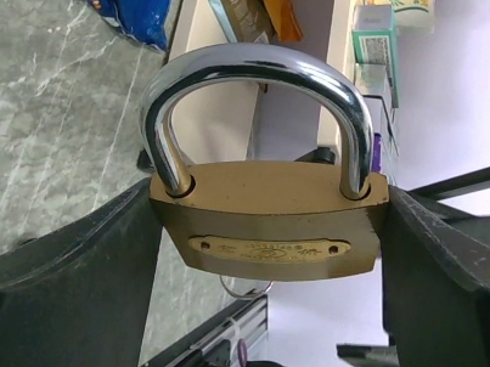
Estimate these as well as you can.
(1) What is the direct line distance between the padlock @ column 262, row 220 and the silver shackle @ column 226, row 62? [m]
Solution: distance from the padlock @ column 262, row 220 to the silver shackle @ column 226, row 62 is roughly 0.048 metres
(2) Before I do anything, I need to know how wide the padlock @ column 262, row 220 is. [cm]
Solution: The padlock @ column 262, row 220 has a width of 5.7 centimetres.
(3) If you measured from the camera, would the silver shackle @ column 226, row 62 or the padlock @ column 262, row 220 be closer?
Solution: Of the silver shackle @ column 226, row 62 and the padlock @ column 262, row 220, the shallower in depth is the silver shackle.
